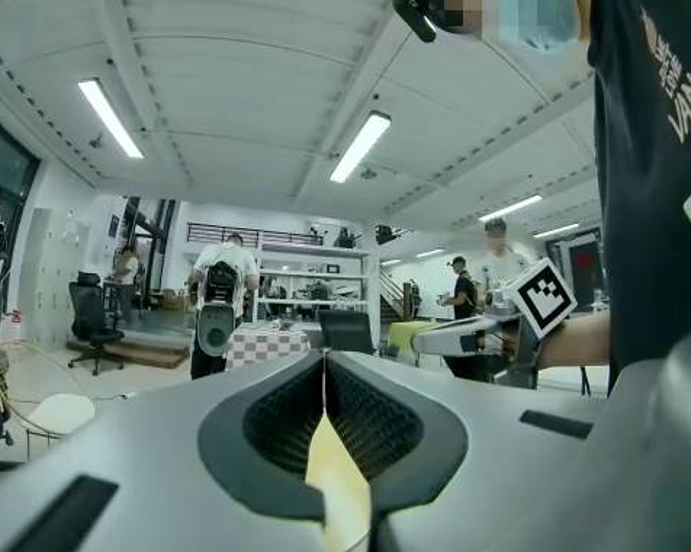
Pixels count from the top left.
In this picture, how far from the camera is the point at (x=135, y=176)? 256 cm
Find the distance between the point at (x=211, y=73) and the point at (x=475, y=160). 328 cm
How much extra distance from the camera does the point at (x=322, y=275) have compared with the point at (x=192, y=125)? 162 cm
